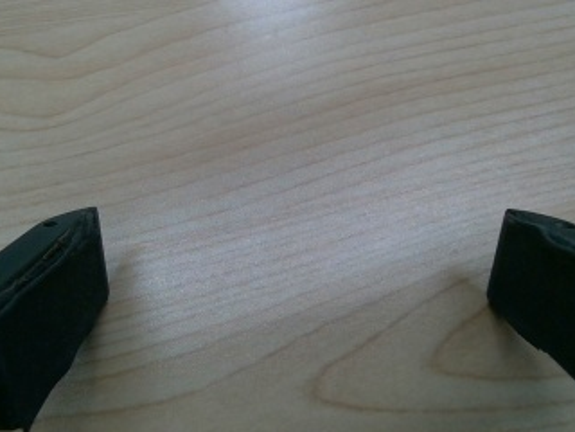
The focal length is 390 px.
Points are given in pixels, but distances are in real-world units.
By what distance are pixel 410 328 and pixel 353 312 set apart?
14 millimetres

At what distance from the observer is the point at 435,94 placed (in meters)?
0.125

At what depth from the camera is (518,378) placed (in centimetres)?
9.3

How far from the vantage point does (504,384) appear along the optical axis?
92mm

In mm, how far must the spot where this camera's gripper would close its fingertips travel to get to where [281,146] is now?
28

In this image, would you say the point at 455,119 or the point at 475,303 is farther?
the point at 455,119

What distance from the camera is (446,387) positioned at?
0.091 meters

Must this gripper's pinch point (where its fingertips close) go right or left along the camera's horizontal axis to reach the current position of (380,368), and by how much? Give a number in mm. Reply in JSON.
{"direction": "right", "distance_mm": 21}

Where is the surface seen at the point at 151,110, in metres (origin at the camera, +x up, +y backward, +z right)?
(0.032, -0.117, -0.042)

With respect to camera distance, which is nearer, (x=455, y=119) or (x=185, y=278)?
(x=185, y=278)

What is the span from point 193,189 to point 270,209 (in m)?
0.022

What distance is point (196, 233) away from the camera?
0.102 meters

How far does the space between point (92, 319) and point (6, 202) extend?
0.052 meters

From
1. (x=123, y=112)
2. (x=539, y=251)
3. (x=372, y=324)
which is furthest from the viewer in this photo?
(x=123, y=112)

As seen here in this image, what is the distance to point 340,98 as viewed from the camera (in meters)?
0.123

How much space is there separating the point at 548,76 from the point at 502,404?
10.2 centimetres

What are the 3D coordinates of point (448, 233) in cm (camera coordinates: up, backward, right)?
(-0.4, -10.6, 4.2)

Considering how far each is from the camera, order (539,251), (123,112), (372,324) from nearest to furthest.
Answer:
(539,251) → (372,324) → (123,112)

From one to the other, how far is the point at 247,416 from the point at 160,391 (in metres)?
0.020

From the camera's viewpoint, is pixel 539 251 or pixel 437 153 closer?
pixel 539 251

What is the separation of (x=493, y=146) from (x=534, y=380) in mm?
63

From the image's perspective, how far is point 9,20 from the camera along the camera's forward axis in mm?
129

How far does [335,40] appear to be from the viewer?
133mm

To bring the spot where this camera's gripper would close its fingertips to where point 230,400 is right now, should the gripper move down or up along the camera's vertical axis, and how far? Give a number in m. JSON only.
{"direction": "down", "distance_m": 0.034}

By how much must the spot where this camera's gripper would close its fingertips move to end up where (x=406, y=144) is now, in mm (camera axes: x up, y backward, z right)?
(28, -3, 34)

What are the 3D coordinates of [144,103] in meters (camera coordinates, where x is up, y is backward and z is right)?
(0.035, -0.118, -0.044)

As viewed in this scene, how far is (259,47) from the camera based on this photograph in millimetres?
130
